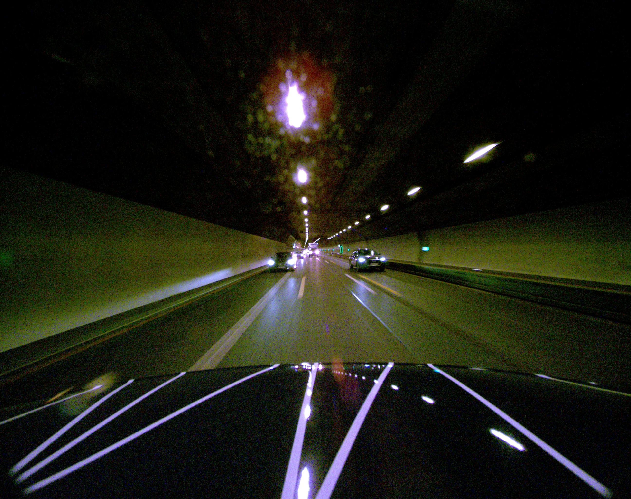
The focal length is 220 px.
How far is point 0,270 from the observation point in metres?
3.65

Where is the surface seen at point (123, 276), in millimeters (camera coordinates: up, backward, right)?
(-666, -5961, -5206)

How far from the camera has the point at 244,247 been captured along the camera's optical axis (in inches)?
679

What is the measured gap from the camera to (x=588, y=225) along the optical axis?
8.49m

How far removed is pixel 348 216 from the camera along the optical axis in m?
24.5

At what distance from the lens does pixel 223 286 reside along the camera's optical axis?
1052cm

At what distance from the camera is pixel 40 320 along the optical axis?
13.2 ft

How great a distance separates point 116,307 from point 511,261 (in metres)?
16.6

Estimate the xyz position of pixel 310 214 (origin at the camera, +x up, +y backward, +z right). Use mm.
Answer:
(3765, -22451, -573)

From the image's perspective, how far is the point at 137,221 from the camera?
6455 millimetres

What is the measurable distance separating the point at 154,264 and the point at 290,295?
15.1 feet

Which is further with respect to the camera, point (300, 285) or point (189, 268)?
point (300, 285)

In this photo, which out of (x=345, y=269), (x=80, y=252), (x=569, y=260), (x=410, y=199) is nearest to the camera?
(x=80, y=252)

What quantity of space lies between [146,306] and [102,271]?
151cm

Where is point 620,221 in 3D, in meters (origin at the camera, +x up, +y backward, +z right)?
(1.03, -7.59, 10.39)

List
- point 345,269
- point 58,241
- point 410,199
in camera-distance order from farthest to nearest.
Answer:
point 345,269 → point 410,199 → point 58,241

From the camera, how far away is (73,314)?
4.56 m

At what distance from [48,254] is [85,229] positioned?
902 millimetres

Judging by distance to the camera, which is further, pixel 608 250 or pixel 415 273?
pixel 415 273

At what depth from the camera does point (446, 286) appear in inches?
352

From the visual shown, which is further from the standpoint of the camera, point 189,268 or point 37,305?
point 189,268

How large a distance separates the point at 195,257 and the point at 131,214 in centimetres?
379

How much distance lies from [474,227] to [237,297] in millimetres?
14670
